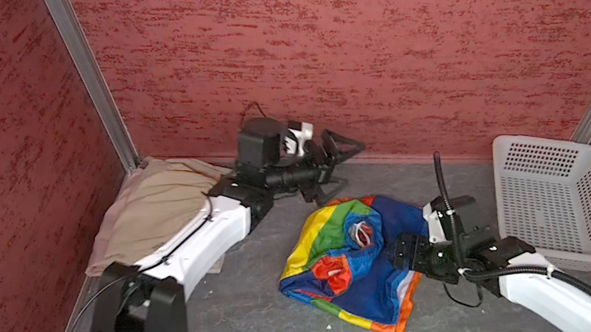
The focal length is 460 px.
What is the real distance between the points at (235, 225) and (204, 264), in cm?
7.7
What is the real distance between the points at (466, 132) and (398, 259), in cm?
55.9
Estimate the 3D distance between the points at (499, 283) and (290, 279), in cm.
45.2
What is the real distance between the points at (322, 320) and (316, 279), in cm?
8.7
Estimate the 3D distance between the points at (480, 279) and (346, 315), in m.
0.359
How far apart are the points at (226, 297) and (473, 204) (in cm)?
56.1
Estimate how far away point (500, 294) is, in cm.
64.0
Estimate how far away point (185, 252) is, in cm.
55.7
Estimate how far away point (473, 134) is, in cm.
122.1
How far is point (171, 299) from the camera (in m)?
0.480
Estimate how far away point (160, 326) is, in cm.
48.4
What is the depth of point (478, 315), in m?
0.966
